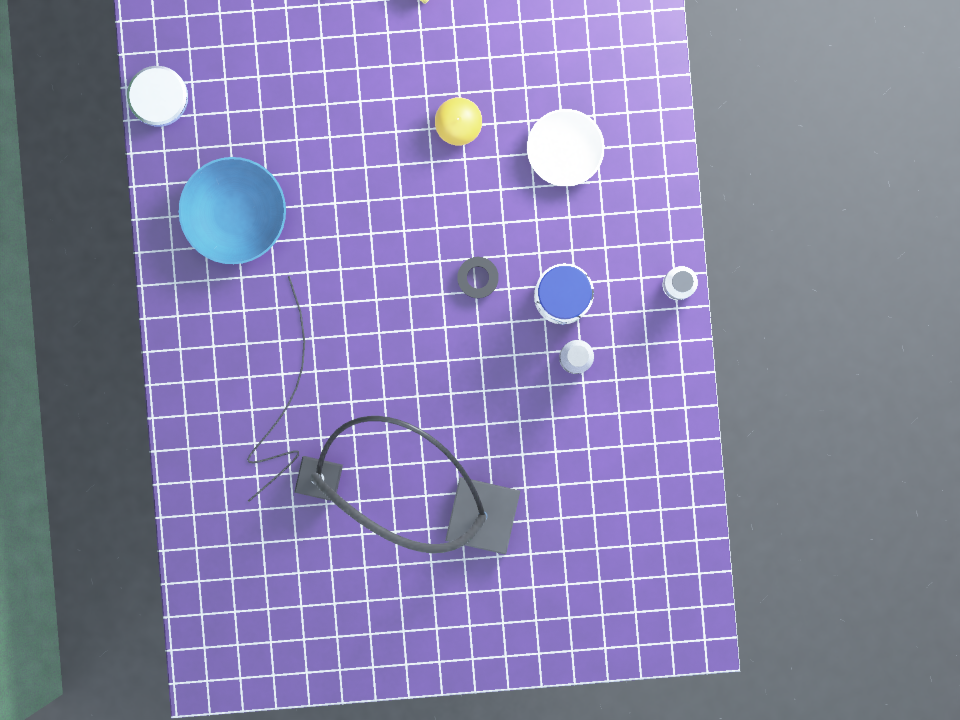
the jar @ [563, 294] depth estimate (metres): 4.39
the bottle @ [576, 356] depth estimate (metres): 4.41
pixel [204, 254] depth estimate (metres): 4.49
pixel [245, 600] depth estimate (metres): 4.53
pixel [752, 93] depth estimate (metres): 5.29
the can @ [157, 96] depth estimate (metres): 4.51
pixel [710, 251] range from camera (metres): 5.28
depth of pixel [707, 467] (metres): 4.53
